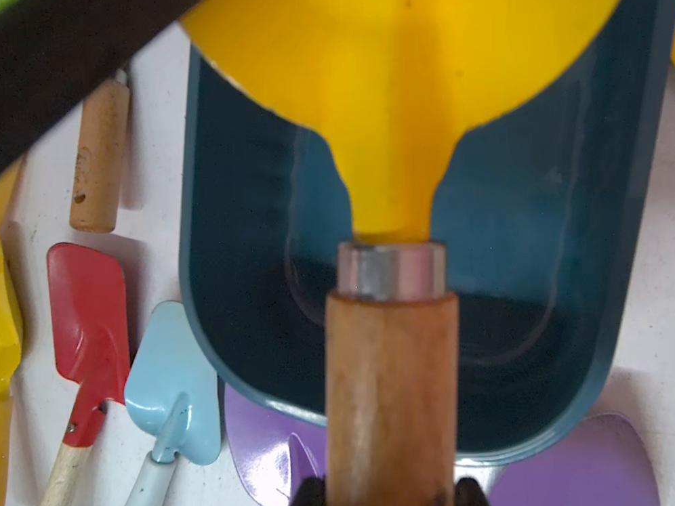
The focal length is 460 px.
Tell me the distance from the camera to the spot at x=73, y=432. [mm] Approximately 309mm.
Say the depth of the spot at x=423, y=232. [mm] Approximately 71mm.
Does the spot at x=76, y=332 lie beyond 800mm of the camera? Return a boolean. False
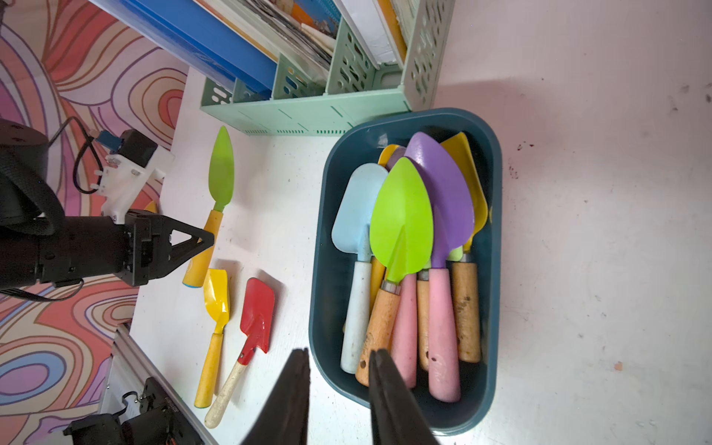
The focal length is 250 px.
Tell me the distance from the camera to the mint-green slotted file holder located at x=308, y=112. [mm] Approximately 293mm.
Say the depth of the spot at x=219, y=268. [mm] Approximately 450mm.
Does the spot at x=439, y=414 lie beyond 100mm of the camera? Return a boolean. True
